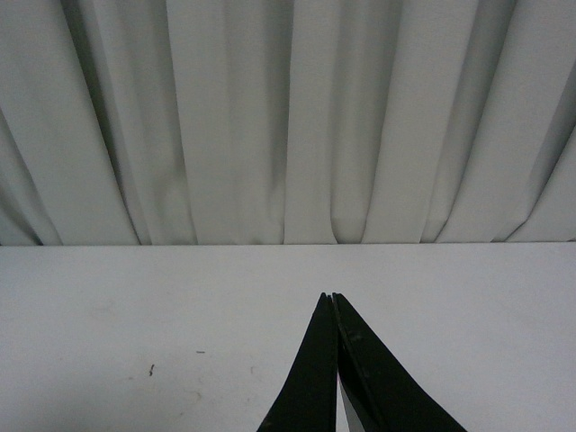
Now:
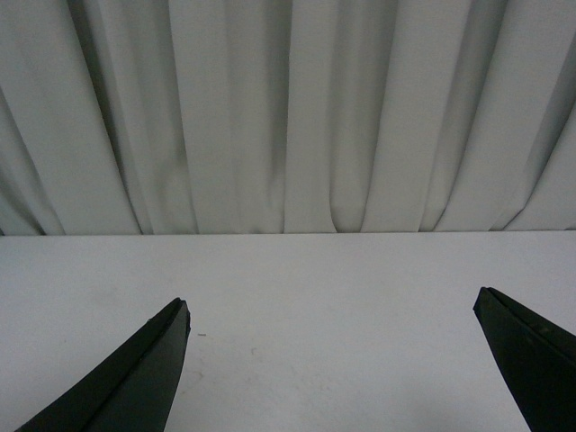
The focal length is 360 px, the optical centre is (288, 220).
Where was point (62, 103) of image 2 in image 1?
[58, 114]
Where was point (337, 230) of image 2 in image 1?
[337, 242]
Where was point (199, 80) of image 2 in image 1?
[197, 92]
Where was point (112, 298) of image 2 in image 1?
[109, 312]
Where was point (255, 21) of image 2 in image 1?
[254, 33]
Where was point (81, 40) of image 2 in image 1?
[77, 51]
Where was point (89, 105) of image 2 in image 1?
[86, 117]
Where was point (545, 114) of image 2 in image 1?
[550, 127]
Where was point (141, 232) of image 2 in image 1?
[140, 243]
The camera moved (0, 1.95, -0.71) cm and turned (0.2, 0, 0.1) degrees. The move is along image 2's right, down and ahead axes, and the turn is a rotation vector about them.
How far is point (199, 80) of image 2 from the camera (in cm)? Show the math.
In image 1: (197, 92)
Lens distortion: small
Corrected for the turn = (197, 92) rotated by (-0.2, 0, -0.1) degrees = (197, 94)
Shift in y = 94 - 80 = 14 px
Pixels from centre = 94 - 220 = -126 px
Depth = (focal length * move down - pixels from centre * move ahead) / shift = (360 * 1.95 - (-126) * (-0.71)) / 14 = (702 - 89.46) / 14 = 612.54 / 14 = 43.8 cm
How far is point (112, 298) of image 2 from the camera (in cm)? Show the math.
In image 1: (109, 312)
Lens distortion: small
Corrected for the turn = (109, 312) rotated by (-0.2, 0, -0.1) degrees = (109, 314)
Shift in y = 314 - 298 = 16 px
Pixels from centre = 314 - 220 = 94 px
Depth = (focal length * move down - pixels from centre * move ahead) / shift = (360 * 1.95 - 94 * (-0.71)) / 16 = (702 - (-66.74)) / 16 = 768.74 / 16 = 48.0 cm
